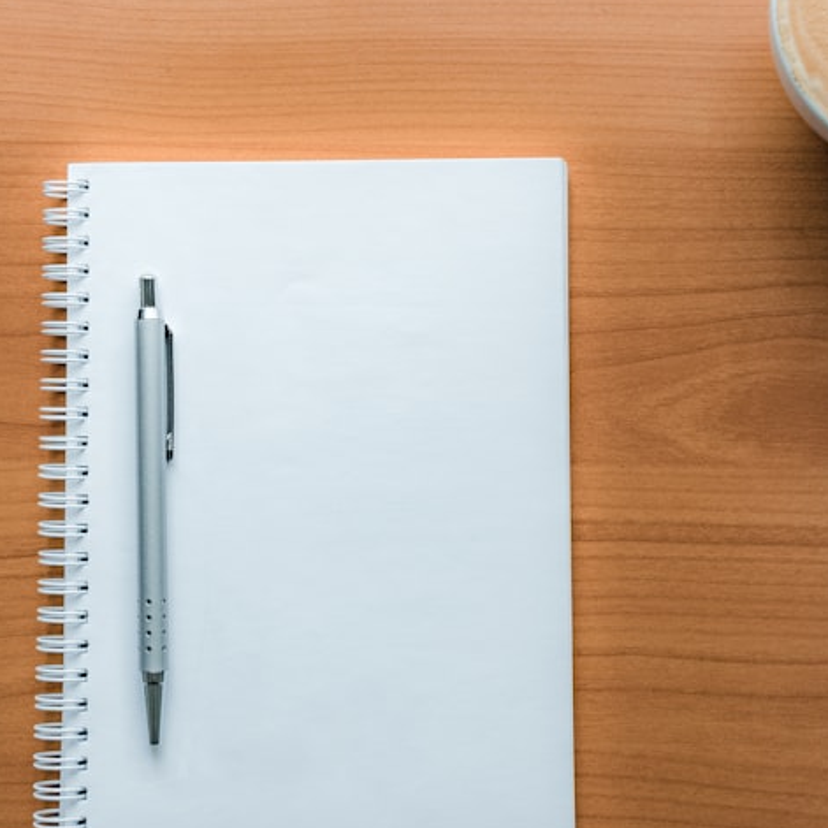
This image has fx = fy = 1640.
how far the silver pen at (152, 493) from the pen clip at (169, 392)
Round it.

0.03 meters

Between the metal spiral binding at (67, 535) and the spiral notebook at (315, 524), how far is it? Round it.

0.07 meters

how far away is point (549, 528) from the camera in this shot
Round it.

0.49 meters

